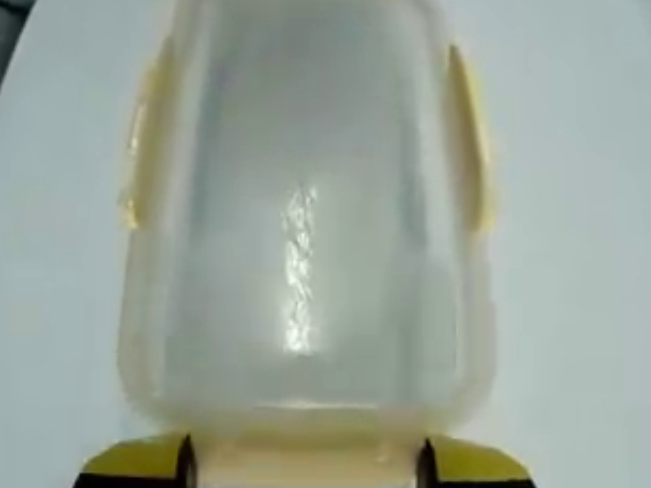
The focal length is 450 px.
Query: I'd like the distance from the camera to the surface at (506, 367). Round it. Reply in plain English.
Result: The depth is 8 inches.
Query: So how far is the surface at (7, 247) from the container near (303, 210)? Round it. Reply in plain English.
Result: Just about 6 inches.
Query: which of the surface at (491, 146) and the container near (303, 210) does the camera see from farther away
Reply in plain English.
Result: The surface at (491, 146) is deeper.
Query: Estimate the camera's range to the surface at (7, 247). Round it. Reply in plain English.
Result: The depth is 8 inches.
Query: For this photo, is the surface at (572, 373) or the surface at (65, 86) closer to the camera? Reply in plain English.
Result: That would be the surface at (572, 373).
